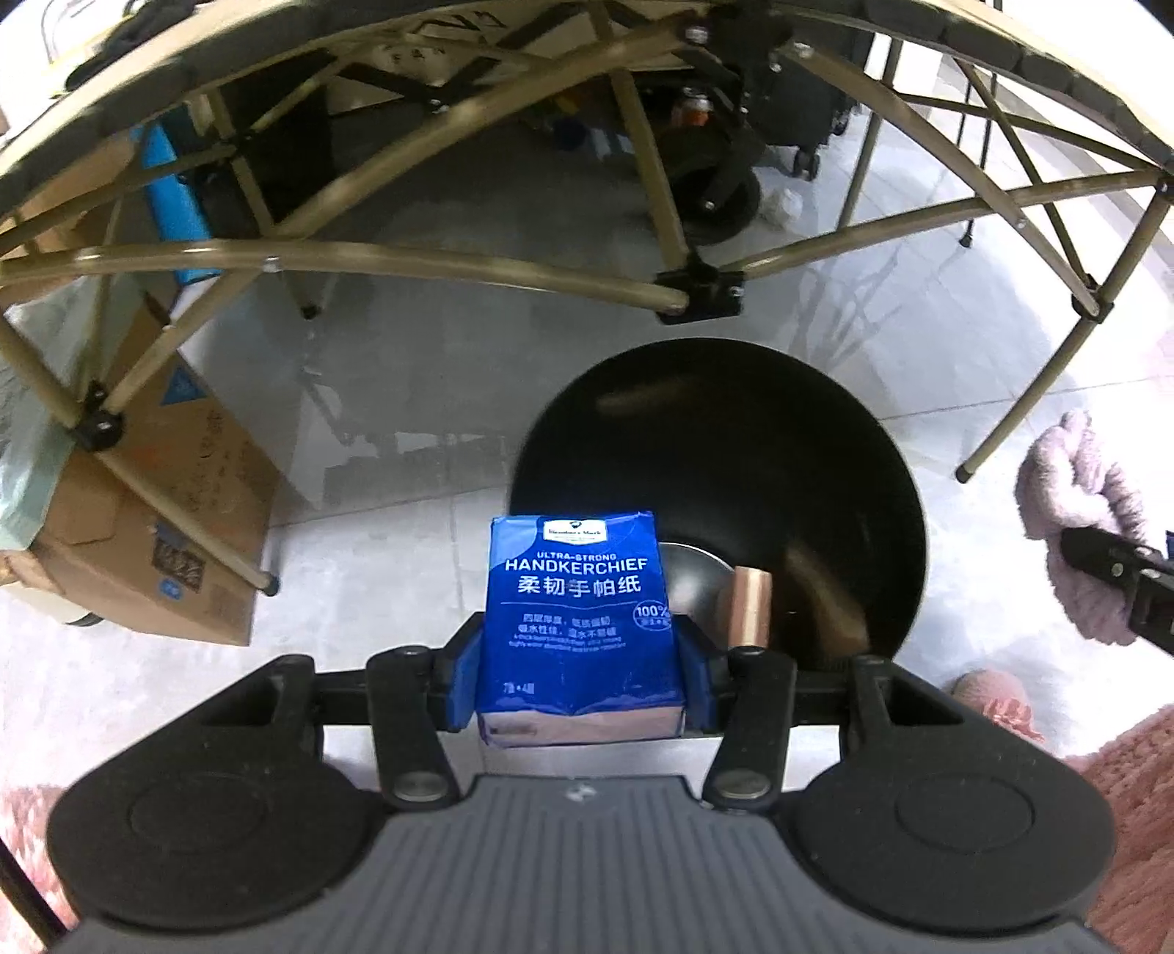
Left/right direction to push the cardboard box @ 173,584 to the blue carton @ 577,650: right.
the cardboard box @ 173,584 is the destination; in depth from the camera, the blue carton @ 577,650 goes farther
